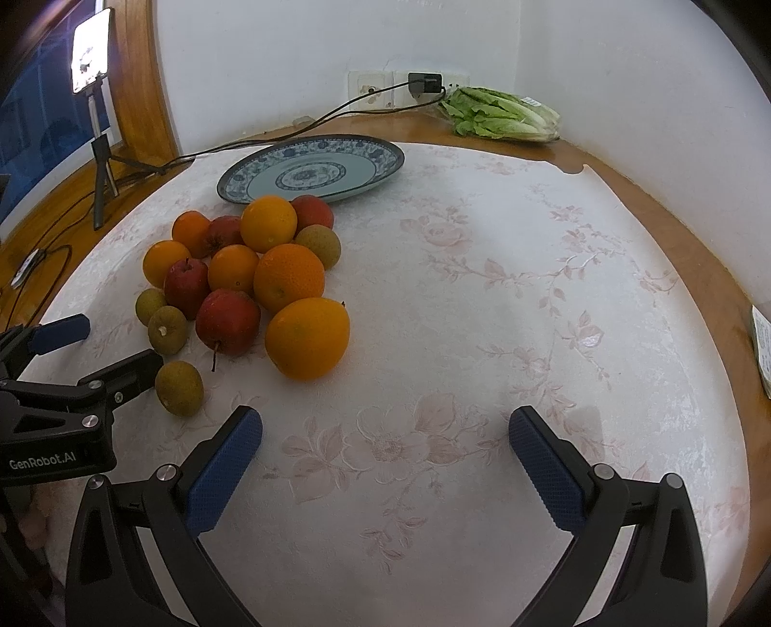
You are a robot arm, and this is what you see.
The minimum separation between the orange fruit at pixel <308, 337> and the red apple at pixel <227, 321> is 1.2 cm.
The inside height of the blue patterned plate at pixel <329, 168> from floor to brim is 1.4 cm.
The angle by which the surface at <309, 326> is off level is 13°.
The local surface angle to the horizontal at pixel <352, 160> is 4°.
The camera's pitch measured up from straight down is 40°.
